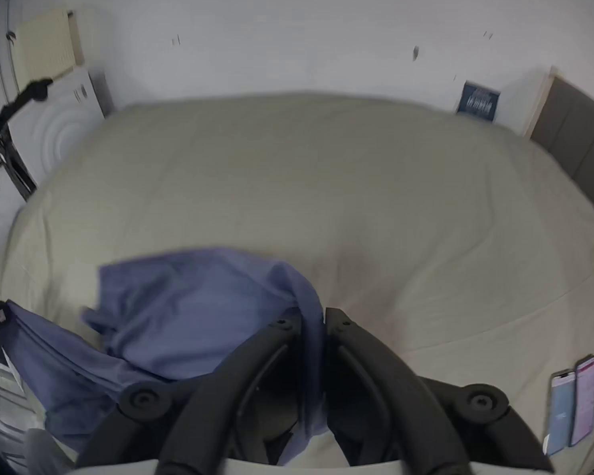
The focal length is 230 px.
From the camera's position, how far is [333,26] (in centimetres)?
53.5

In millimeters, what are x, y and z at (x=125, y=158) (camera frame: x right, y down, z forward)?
(-501, -208, 508)

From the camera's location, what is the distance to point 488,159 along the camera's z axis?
1.338 feet

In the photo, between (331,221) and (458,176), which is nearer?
(331,221)

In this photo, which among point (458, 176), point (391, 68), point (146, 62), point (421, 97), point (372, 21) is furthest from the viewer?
point (146, 62)

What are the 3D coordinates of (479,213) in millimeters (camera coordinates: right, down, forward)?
(324, -36, 316)

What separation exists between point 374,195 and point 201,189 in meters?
0.31

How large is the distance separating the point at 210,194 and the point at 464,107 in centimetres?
94.7

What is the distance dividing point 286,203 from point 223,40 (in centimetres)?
80.5

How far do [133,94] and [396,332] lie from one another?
1.50m

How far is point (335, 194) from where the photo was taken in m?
0.36

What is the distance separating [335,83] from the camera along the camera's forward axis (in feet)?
2.31

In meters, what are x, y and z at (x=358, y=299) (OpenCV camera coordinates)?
(0.073, 0.076, 0.263)

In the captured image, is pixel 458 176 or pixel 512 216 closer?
pixel 512 216

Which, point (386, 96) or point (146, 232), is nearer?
point (146, 232)

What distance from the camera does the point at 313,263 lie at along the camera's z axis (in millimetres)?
296

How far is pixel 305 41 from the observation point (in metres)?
0.60

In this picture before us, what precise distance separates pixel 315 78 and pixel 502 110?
79.8 cm

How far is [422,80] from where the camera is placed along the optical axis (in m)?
0.60

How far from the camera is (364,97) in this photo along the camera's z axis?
0.72m

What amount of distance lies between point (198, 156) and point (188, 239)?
0.24m

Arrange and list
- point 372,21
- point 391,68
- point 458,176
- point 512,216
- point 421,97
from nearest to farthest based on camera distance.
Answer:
point 512,216, point 458,176, point 372,21, point 391,68, point 421,97

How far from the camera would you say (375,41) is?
546mm
